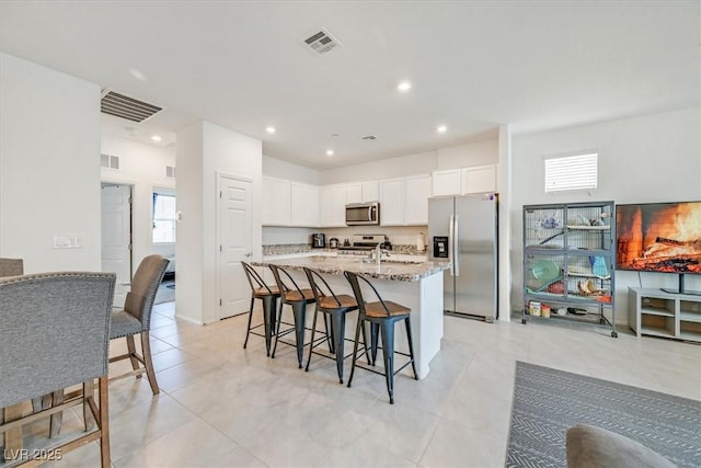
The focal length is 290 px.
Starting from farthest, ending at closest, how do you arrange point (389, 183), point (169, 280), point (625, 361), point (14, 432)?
1. point (169, 280)
2. point (389, 183)
3. point (625, 361)
4. point (14, 432)

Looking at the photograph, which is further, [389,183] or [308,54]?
[389,183]

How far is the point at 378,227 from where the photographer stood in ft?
19.5

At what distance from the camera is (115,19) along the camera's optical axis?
204 centimetres

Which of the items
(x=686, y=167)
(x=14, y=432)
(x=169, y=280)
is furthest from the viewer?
(x=169, y=280)

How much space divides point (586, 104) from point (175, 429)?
5.01 metres

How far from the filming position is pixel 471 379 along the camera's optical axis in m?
2.44

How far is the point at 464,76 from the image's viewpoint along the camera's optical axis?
2.77 meters

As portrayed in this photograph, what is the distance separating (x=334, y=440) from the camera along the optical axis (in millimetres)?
1723

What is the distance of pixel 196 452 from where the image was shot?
5.34 ft

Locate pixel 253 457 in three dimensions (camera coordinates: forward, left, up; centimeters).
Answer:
(159, 54, -124)

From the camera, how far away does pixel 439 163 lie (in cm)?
511

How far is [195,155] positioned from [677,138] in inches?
246

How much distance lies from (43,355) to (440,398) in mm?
2342

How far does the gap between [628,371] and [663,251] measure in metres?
1.88

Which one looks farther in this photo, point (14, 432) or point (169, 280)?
point (169, 280)

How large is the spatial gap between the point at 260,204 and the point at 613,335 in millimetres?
5087

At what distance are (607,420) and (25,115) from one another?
5188mm

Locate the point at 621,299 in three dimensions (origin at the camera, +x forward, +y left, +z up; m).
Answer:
(3.89, -3.69, -0.89)

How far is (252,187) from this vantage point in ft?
14.8

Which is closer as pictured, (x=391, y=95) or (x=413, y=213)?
(x=391, y=95)

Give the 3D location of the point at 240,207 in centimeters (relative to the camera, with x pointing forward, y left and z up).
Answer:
(435, 168, 40)

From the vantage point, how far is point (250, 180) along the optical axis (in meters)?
4.47
